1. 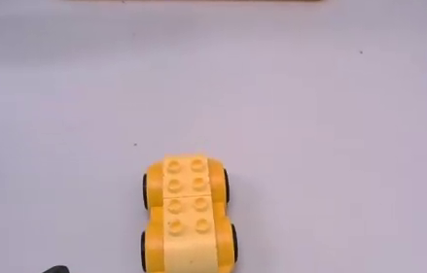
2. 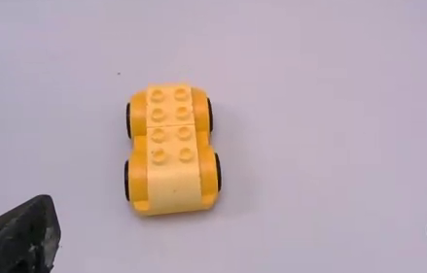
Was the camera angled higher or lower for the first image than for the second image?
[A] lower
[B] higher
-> B
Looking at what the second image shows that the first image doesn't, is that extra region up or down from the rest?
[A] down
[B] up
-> A
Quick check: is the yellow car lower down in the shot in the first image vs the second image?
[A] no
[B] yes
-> B
